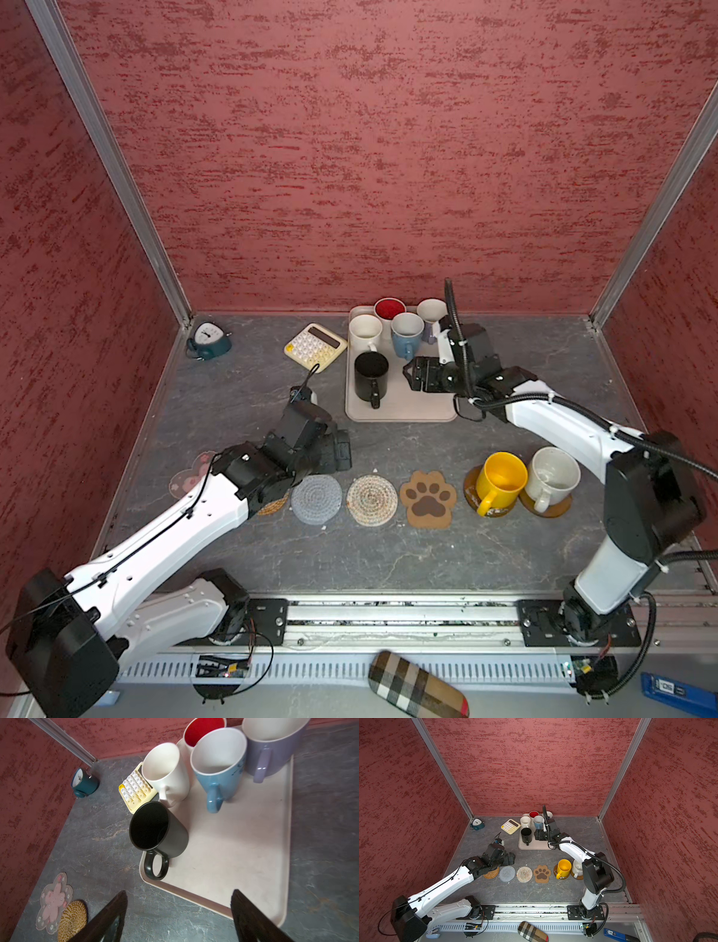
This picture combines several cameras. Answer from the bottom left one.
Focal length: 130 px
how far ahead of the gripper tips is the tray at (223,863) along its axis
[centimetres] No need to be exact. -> 12cm ahead.
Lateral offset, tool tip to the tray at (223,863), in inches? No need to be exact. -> Just about 4in to the right.
